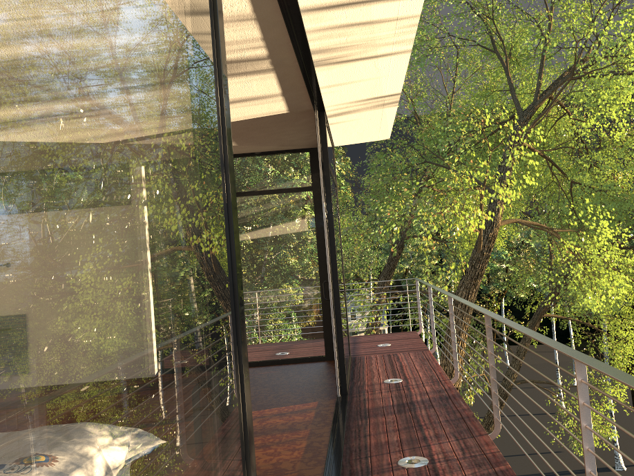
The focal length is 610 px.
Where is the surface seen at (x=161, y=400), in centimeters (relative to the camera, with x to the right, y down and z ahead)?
(-16, 17, 67)

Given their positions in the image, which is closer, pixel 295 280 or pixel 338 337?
pixel 338 337

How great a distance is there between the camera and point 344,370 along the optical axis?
5291 millimetres

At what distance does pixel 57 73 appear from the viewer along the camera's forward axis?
488mm

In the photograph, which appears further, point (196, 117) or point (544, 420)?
point (544, 420)

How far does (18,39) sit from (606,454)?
118 feet

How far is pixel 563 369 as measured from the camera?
2388 mm

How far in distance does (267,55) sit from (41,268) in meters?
3.49

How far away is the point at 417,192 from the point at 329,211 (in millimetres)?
7331

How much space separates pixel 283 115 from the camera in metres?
5.31

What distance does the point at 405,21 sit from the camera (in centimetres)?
372

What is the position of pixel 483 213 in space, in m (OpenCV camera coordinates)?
(2.45, -0.37, 8.85)

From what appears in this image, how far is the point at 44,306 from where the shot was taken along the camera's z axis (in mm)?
444

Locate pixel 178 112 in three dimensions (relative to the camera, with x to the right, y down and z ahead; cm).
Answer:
(-18, -17, 81)

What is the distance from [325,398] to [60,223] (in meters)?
4.97

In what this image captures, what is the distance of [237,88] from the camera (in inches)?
168

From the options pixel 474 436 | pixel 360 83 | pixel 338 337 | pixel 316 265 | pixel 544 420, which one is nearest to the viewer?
pixel 474 436

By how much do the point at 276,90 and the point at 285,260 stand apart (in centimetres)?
298

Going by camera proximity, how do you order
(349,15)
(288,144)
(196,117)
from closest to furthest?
(196,117)
(349,15)
(288,144)

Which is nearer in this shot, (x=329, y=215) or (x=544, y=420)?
(x=329, y=215)

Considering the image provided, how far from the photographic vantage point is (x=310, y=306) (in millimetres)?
7144

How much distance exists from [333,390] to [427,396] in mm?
959

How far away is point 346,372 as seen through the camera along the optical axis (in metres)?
5.57
